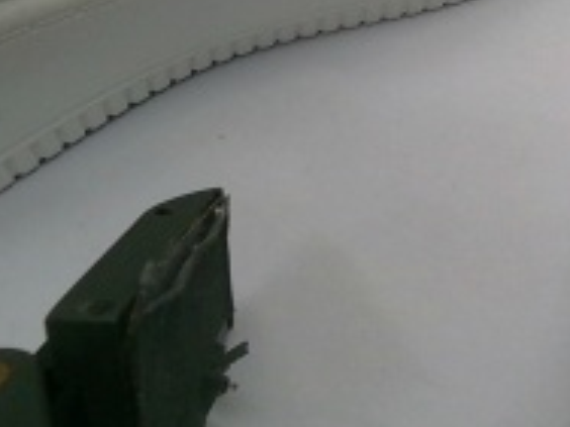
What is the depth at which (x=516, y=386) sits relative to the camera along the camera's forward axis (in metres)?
0.096

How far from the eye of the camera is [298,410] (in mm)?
100

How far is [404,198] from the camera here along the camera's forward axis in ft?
0.396

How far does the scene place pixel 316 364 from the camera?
104 millimetres

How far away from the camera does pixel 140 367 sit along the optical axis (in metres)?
0.066

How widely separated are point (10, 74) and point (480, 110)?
87 mm

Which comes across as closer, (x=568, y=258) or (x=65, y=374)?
(x=65, y=374)

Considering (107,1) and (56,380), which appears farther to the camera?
(107,1)

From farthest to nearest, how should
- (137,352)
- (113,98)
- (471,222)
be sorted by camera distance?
(113,98), (471,222), (137,352)

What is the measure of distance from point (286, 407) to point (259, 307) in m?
0.018

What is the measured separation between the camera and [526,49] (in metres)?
0.140

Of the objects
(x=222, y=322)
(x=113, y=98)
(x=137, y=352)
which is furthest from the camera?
(x=113, y=98)

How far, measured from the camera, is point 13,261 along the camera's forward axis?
12.4cm

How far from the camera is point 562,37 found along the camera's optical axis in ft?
0.464

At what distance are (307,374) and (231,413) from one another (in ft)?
0.041

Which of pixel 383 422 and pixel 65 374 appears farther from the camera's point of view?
pixel 383 422

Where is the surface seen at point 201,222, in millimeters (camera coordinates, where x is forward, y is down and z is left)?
(85, 1, 10)

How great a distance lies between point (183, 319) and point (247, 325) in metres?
0.035

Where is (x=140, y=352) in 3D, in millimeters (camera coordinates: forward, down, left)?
(65, 13, 13)

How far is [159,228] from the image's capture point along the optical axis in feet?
0.272

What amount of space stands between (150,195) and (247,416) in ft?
0.158

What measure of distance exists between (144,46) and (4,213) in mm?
40

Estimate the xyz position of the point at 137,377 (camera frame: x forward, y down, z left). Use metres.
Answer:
(0.065, 0.015, 0.013)
